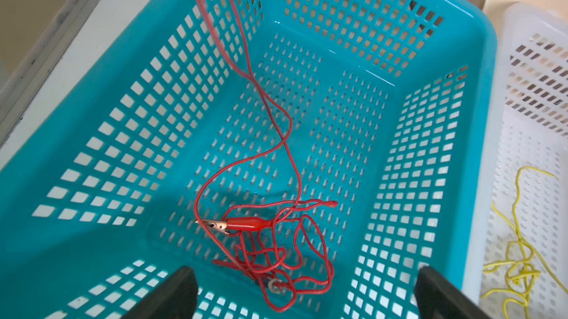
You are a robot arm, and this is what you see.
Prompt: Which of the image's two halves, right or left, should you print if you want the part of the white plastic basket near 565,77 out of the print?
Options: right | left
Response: left

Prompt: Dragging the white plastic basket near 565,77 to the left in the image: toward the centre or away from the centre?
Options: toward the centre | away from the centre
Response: toward the centre

